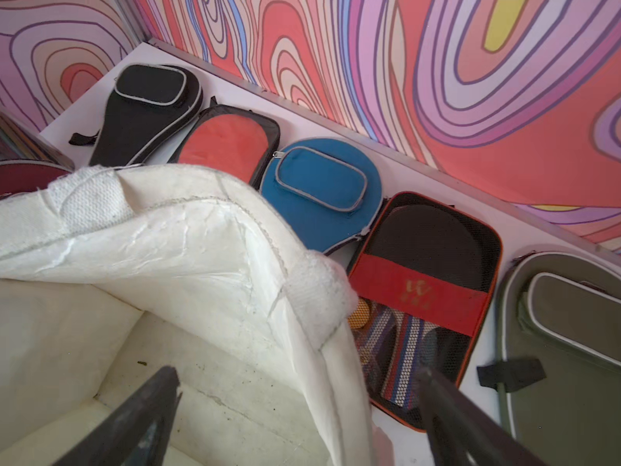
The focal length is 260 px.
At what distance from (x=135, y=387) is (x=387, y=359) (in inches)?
13.46

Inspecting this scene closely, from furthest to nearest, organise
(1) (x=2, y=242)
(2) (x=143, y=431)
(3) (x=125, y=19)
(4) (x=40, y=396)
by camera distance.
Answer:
(3) (x=125, y=19)
(4) (x=40, y=396)
(1) (x=2, y=242)
(2) (x=143, y=431)

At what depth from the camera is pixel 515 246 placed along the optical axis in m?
0.430

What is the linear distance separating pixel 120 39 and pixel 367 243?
75.7cm

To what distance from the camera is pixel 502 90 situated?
0.362m

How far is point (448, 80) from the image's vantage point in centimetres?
38.5

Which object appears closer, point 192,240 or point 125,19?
point 192,240

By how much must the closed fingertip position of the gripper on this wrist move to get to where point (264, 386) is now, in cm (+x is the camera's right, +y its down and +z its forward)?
(-5.7, 14.0, 25.0)

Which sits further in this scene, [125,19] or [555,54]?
[125,19]

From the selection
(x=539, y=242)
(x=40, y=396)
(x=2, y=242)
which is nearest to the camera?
(x=2, y=242)

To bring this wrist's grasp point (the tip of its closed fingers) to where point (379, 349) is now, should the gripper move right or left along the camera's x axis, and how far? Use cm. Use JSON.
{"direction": "right", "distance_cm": 9.4}

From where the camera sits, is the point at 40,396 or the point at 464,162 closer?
the point at 40,396

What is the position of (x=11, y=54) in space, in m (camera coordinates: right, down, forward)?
(-0.589, -0.328, 0.475)

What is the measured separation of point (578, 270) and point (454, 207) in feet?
0.576

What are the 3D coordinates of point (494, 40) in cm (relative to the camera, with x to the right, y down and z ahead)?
(22.1, -21.7, 32.9)

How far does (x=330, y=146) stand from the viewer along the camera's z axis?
462 mm

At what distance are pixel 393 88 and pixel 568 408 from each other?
1.516 feet

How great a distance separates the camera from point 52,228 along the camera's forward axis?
0.510 feet

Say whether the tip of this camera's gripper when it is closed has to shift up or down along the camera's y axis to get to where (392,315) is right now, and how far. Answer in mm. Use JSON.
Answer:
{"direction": "down", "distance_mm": 54}

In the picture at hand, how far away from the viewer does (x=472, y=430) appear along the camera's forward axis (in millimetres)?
72

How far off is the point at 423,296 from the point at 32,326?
424 mm

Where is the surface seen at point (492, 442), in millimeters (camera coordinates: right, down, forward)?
(44, 48, 67)

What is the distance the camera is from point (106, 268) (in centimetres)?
18.6

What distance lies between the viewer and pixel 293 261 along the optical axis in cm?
15.4

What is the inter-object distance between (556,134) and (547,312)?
0.220m

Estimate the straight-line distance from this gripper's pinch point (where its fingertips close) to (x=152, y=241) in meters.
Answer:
0.148

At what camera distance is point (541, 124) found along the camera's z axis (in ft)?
1.204
